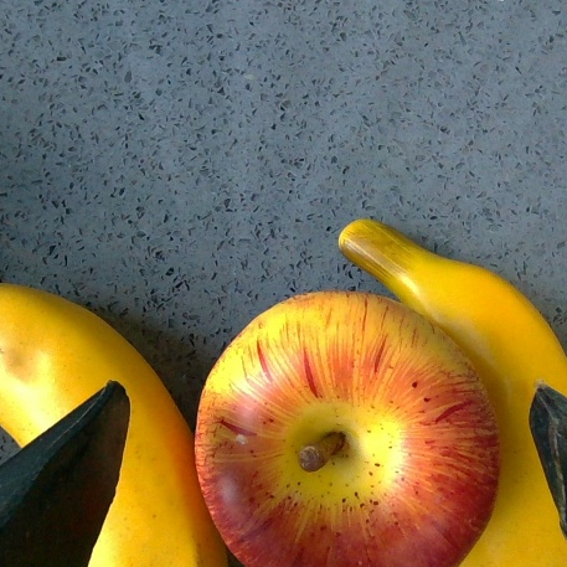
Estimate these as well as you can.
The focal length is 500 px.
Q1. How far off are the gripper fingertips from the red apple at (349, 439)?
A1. The red apple at (349, 439) is 1.5 centimetres away.

